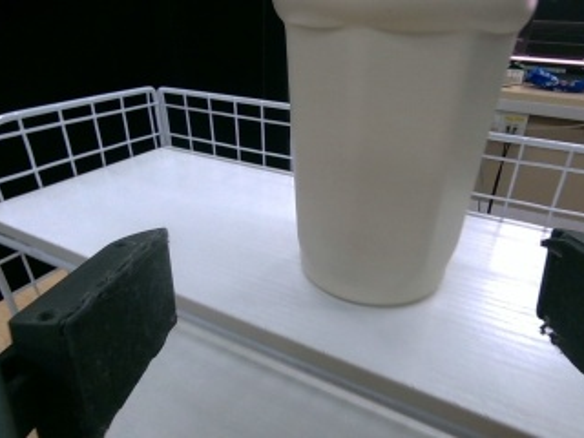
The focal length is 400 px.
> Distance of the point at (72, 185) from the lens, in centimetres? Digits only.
28.8
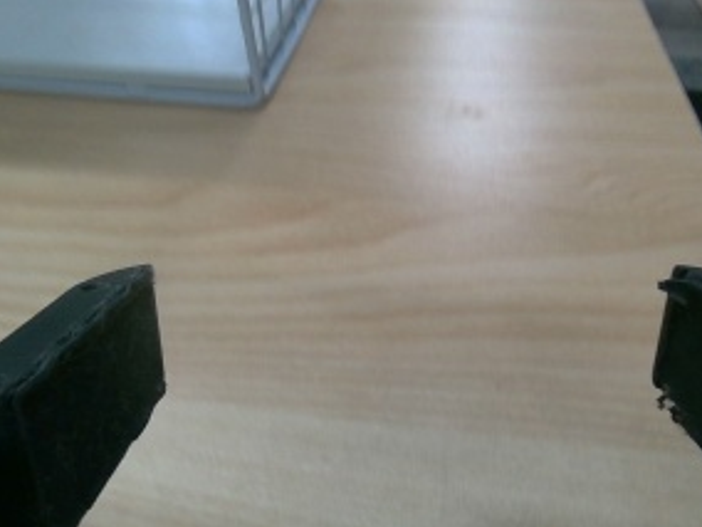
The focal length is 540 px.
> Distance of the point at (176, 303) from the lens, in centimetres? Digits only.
17.1
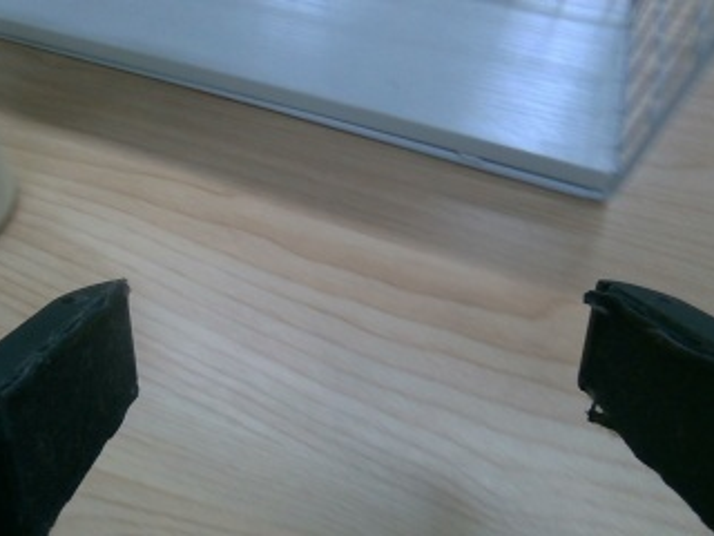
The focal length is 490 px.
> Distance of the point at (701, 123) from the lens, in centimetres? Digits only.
24.0
